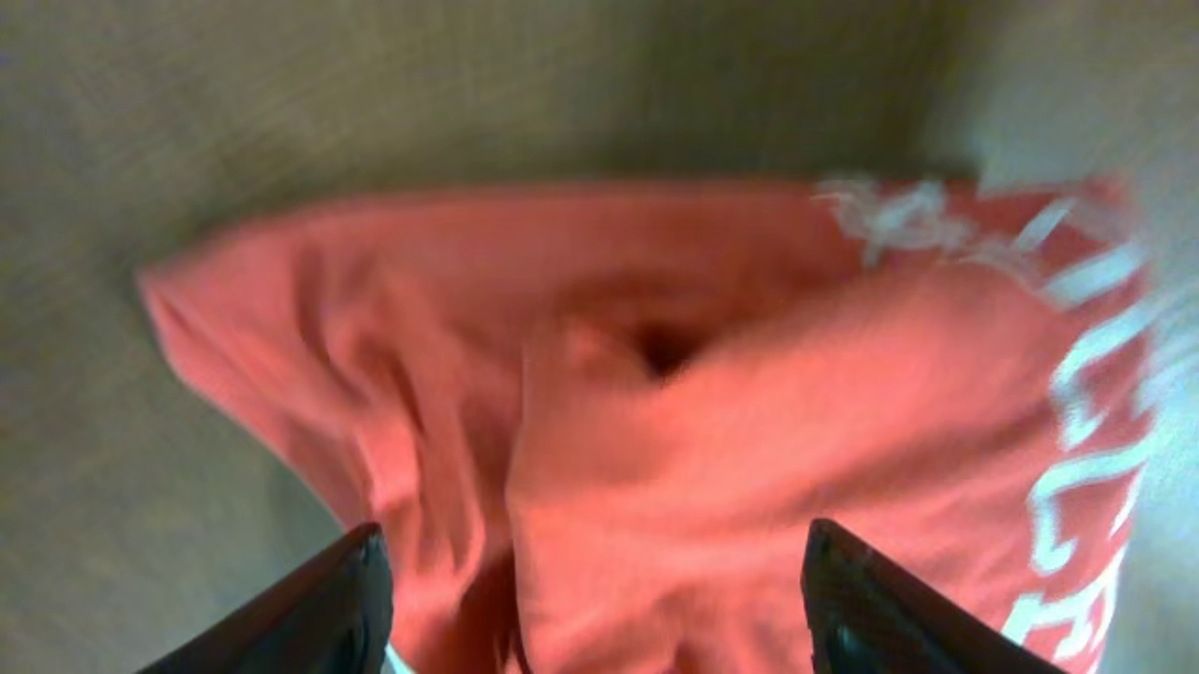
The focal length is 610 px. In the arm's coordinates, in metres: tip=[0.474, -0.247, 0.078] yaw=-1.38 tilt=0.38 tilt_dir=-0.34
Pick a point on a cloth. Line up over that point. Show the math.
Cloth: at (589, 377)
Spot straight below the gripper: (570, 492)
Offset right in the picture ≈ 0.002 m
Offset up in the picture ≈ 0.025 m
Picture right, in the arm's axes = (cos(yaw), sin(yaw)) = (cos(-1.38), sin(-1.38)) = (0.190, -0.982)
Picture up, in the arm's axes = (-sin(yaw), cos(yaw)) = (0.982, 0.190)
Move = offset right × picture right + offset up × picture up = 0.002 × (0.190, -0.982) + 0.025 × (0.982, 0.190) = (0.025, 0.003) m
Goal = tip + move = (0.474, -0.247) + (0.025, 0.003) = (0.499, -0.244) m
Distance to move = √(0.025² + 0.003²) = 0.025 m
Already lined up (within 0.02 m)? 0.025 ≥ 0.02, so no
